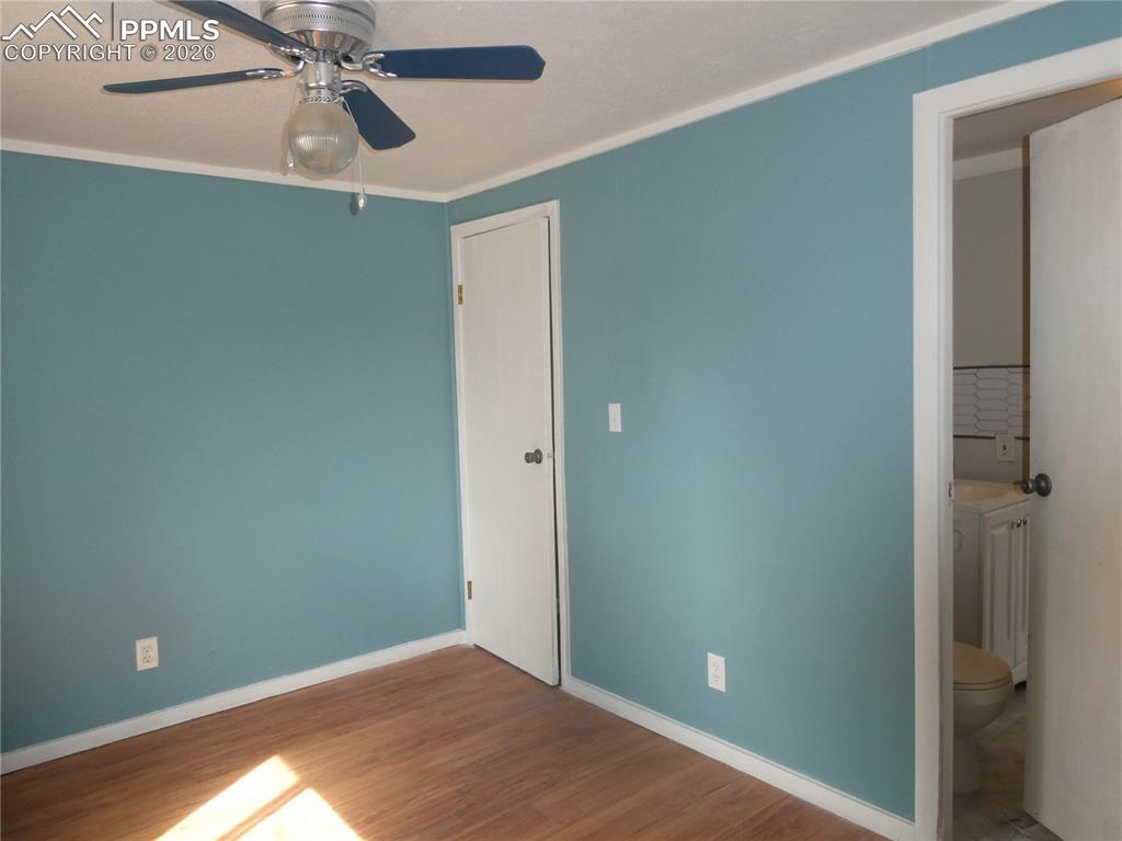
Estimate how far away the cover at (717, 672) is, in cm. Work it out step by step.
Edges: (715, 653), (716, 691)
Real size: about 12.6 cm
Apparent size = sqrt((716 - 715)^2 + (691 - 653)^2) = 38 px
Focal length: about 780 px
Distance = focal length * real size / apparent size = 780 * 12.6 / 38 = 258.6 cm
